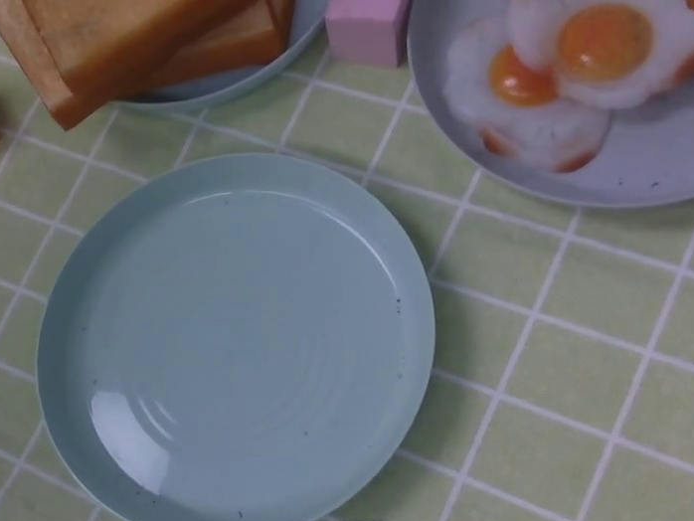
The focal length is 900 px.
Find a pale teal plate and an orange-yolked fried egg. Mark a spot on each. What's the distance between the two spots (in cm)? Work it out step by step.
Pale teal plate: at (240, 331), depth ≈ 42.6 cm
Orange-yolked fried egg: at (536, 125), depth ≈ 41.1 cm
Difference in the image plane ≈ 16.3 cm
Depth difference = 42.6 − 41.1 = 1.5 cm
Total distance = √(difference in the image plane² + depth difference²) = √(16.3² + 1.5²) = 16.4 cm
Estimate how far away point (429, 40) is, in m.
0.434
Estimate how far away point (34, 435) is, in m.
0.441
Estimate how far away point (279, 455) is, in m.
0.404
